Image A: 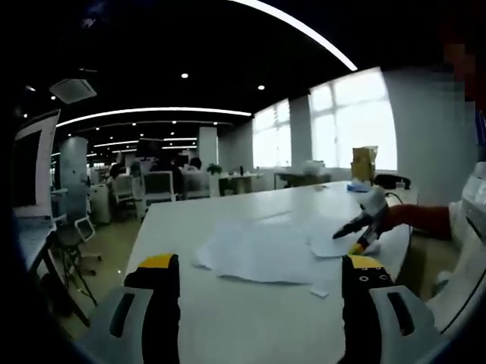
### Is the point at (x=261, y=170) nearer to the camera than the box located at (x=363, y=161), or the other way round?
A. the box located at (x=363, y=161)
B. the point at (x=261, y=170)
A

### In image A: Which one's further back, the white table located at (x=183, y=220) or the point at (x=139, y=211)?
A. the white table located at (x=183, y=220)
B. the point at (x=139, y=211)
B

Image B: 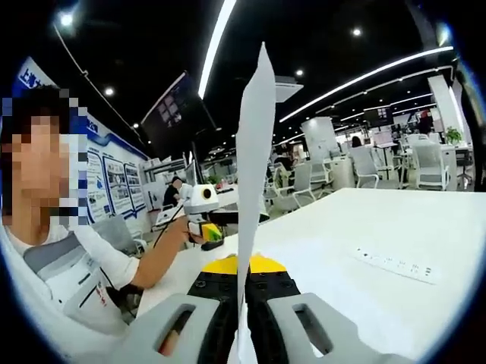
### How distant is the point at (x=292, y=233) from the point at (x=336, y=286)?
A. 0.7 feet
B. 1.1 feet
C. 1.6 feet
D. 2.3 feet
B

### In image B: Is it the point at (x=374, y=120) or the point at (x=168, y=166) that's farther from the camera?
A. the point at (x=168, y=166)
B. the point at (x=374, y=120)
A

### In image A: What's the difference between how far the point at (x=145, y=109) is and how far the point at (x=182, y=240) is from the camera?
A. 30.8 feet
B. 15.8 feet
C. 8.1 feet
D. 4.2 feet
C

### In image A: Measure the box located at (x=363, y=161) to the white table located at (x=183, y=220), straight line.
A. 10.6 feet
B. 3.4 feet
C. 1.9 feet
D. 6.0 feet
D

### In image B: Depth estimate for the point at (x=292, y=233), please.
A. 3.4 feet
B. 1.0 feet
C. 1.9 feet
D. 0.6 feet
C

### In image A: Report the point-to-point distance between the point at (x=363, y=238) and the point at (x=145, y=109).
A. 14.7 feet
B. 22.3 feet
A

